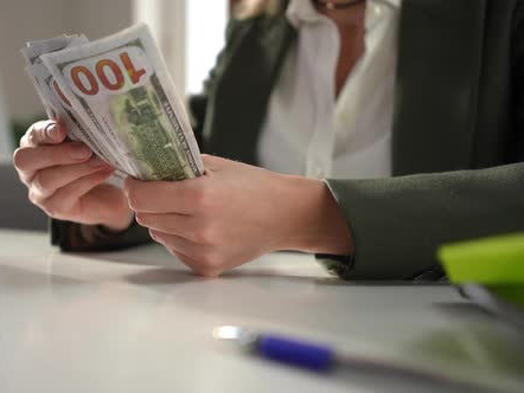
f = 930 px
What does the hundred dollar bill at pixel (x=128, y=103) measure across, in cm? 6 centimetres
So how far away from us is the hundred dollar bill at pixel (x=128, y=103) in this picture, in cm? 57 centimetres
